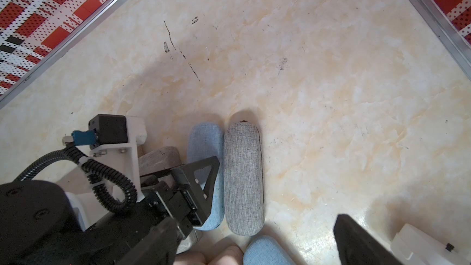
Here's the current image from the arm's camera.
<question>What's the grey rounded fabric case at (x=243, y=155)'s width, in cm? No need to be exact.</question>
<answer>6 cm</answer>
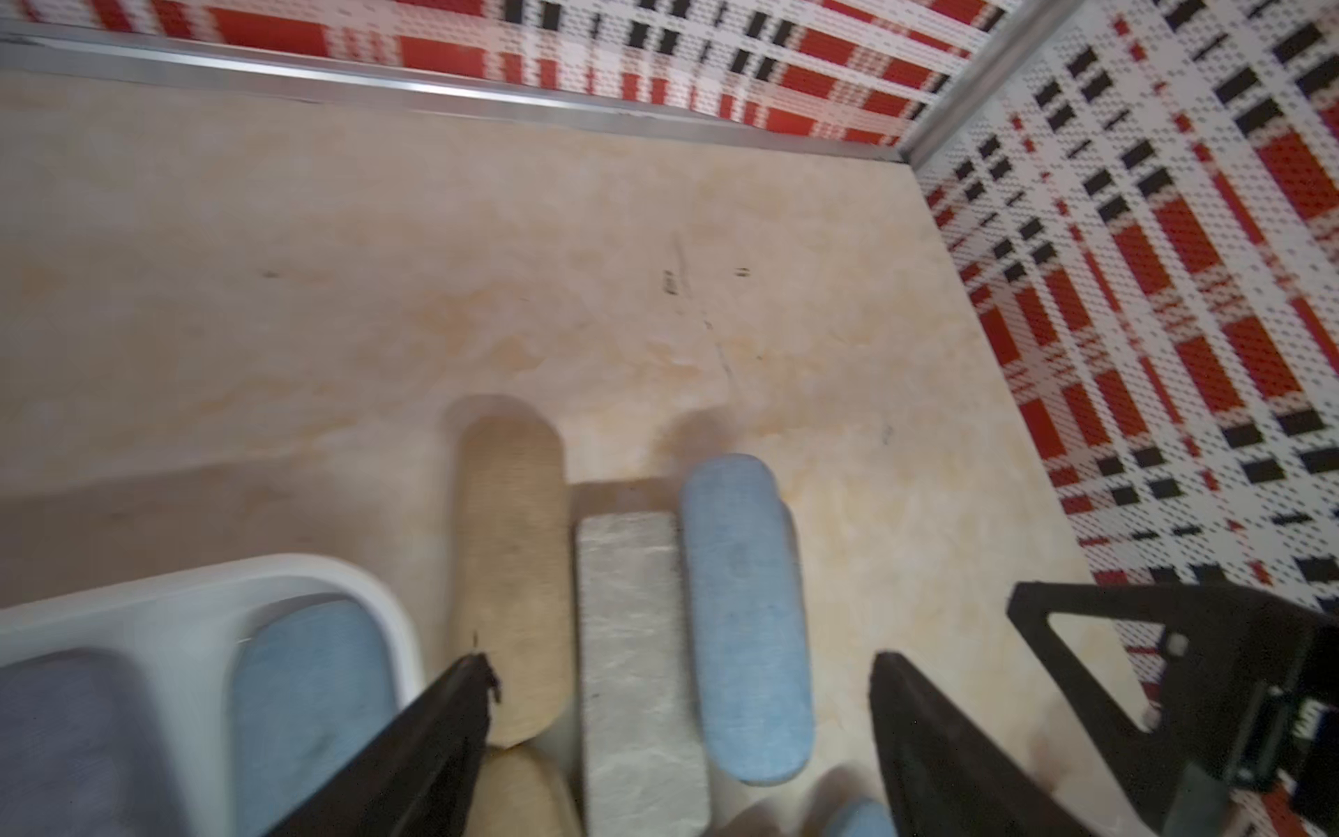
<question>What's the blue case at (x=746, y=600)'s width, in cm? No need to be exact.</question>
<answer>6 cm</answer>
